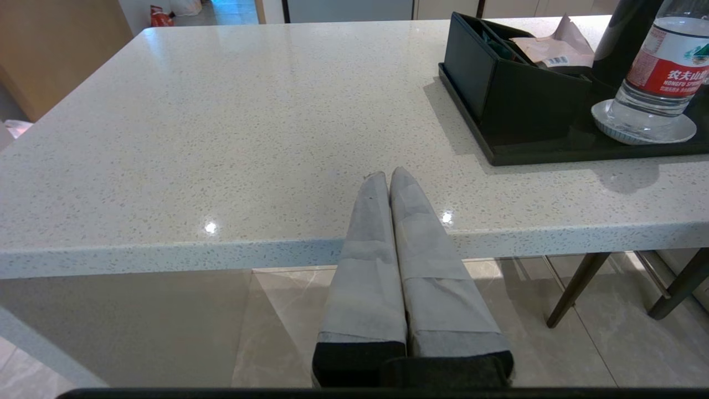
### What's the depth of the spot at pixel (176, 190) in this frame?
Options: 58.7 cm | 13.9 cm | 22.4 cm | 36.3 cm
36.3 cm

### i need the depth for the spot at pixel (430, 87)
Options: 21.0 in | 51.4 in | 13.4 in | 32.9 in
21.0 in

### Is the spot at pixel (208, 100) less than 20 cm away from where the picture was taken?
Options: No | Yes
No

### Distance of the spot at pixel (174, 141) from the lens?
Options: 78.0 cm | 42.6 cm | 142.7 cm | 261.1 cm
42.6 cm

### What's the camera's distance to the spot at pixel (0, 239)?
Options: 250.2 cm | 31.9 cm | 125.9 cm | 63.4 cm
31.9 cm

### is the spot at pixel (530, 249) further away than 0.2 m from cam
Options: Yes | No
Yes

